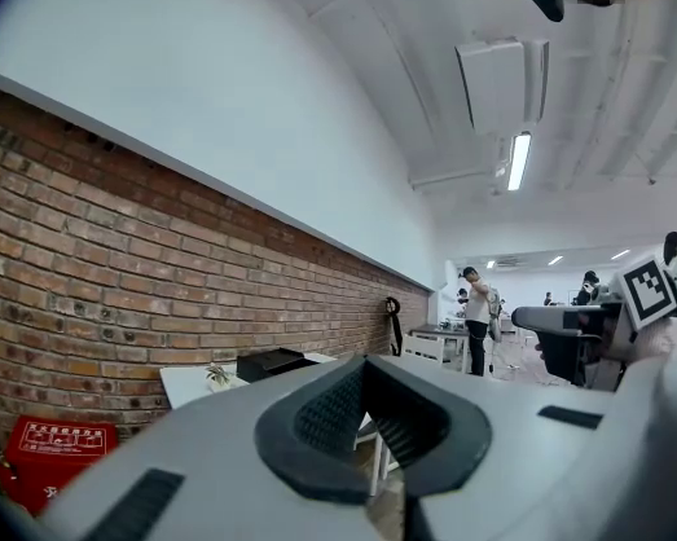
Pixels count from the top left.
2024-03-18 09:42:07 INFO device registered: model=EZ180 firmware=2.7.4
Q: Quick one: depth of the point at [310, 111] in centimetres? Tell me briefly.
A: Depth: 94.3 cm.
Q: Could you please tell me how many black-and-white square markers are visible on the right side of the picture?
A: There is one black-and-white square marker visible.
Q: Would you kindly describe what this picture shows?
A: It is a wide-angle view past a gripper into a bright white room with a brick wall along the left, some furniture, and several people further back.
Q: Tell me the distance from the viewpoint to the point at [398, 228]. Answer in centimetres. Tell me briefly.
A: Approximately 197.9 cm.
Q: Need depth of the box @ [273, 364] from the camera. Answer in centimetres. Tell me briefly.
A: Looks like 66.8 cm.
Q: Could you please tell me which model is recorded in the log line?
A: The model recorded in the log line is EZ180.
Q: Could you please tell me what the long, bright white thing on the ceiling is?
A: It is a ceiling light.
